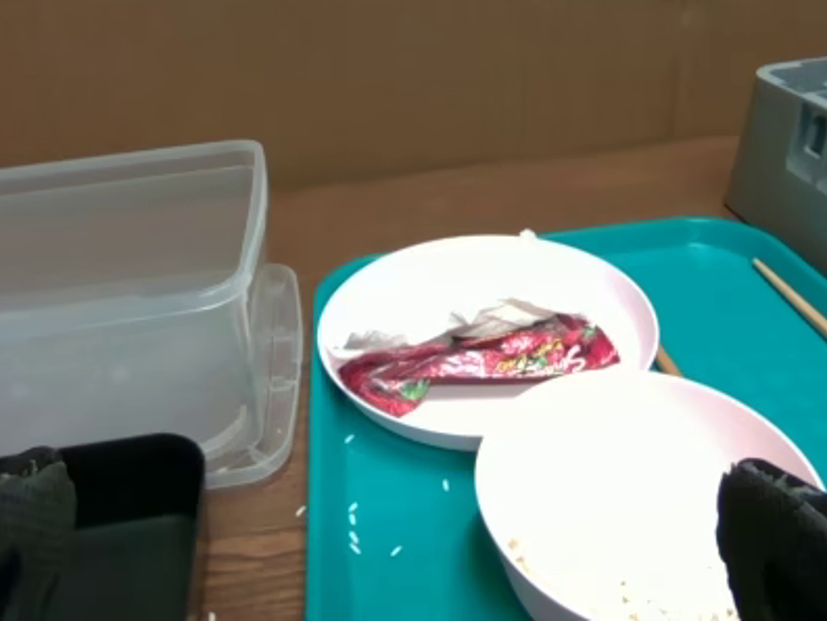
Question: For alignment with the white plate at pixel (418, 283), would you move the gripper left or right?
Answer: right

Question: How far forward of the tool tip is the white plate at pixel (418, 283), along the tool axis?
Answer: 31.5 cm

Question: Lateral offset, tool tip to the shiny crinkled red wrapper at pixel (560, 346)?
Answer: right: 8.2 cm

